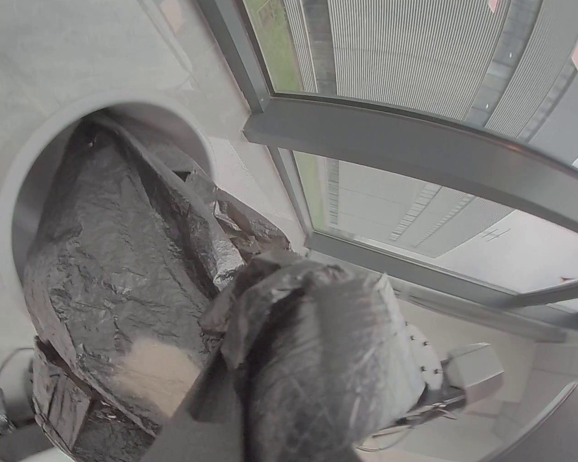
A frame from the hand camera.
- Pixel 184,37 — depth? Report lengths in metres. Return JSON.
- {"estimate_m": 0.362}
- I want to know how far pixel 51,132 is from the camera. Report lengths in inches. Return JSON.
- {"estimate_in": 3.2}
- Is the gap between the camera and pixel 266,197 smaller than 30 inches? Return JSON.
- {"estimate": false}
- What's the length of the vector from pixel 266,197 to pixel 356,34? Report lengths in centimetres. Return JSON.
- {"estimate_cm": 71.8}
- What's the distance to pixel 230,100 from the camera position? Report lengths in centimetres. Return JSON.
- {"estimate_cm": 58.7}
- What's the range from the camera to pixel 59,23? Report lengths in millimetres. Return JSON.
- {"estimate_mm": 148}
